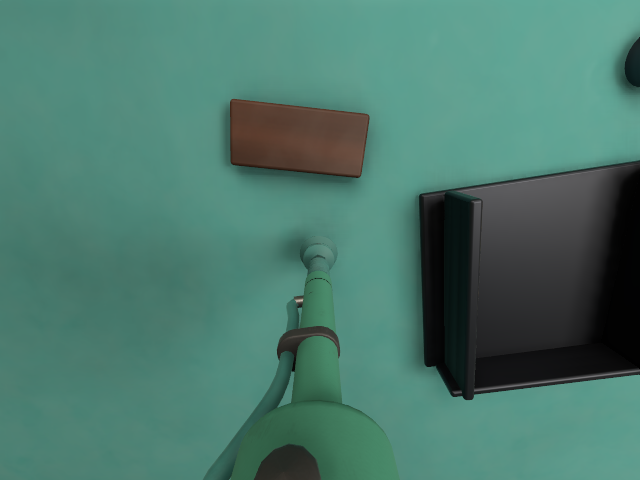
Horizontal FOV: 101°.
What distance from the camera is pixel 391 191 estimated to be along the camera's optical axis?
244 mm

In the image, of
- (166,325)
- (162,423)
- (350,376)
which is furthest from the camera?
(162,423)

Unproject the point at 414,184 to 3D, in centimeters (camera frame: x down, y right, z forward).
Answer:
(-5.1, 8.7, 24.3)

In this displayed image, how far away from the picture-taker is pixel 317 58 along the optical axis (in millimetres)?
210

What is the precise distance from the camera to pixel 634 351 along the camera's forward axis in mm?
257

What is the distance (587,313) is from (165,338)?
17.93 inches

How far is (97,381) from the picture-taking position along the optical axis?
0.313 m

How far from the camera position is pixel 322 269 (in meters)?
0.185

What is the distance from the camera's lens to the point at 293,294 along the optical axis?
0.278 metres

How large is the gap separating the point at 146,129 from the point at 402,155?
0.727 ft

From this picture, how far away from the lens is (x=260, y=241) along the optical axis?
0.849 feet

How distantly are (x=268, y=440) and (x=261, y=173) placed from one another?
0.210 metres

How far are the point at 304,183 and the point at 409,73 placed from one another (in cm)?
12.3

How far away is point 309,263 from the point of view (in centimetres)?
20.2

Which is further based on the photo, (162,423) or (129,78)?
(162,423)

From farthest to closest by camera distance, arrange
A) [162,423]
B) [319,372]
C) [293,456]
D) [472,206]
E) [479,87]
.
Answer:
1. [162,423]
2. [479,87]
3. [472,206]
4. [319,372]
5. [293,456]

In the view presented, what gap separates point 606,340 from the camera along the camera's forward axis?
0.929 ft

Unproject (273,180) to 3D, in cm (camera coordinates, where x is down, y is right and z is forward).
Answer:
(-5.4, -4.2, 24.0)

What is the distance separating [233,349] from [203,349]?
0.034 metres

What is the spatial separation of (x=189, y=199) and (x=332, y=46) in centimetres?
17.7

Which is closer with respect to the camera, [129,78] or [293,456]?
[293,456]

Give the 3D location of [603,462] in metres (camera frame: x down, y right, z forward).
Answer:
(0.309, 0.394, 0.368)
